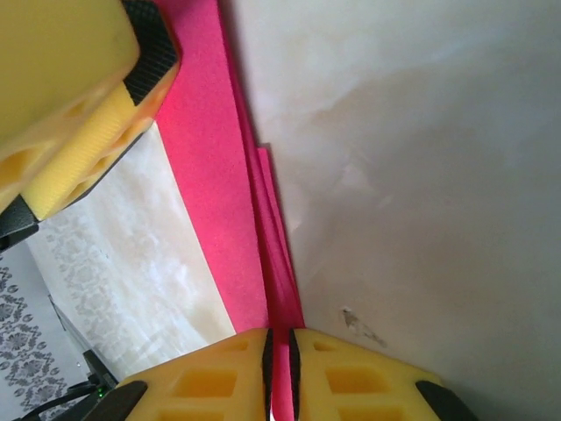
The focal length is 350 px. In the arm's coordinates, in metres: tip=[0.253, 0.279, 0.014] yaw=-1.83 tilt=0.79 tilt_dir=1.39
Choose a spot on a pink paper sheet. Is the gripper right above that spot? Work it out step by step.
Pink paper sheet: at (223, 174)
Where the gripper would land: (282, 344)
Gap right in the picture ≈ -0.020 m
Gap up in the picture ≈ 0.043 m
Picture right, in the arm's axes = (cos(yaw), sin(yaw)) = (cos(-1.83), sin(-1.83)) = (-0.256, -0.967)
Picture up, in the arm's axes = (-sin(yaw), cos(yaw)) = (0.967, -0.256)
Move = gap right × picture right + gap up × picture up = -0.020 × (-0.256, -0.967) + 0.043 × (0.967, -0.256) = (0.047, 0.008) m
Goal = tip + move = (0.253, 0.279) + (0.047, 0.008) = (0.300, 0.287) m
Length of the move = √(0.047² + 0.008²) = 0.048 m
Lined up (within 0.02 m)? 0.048 ≥ 0.02, so no
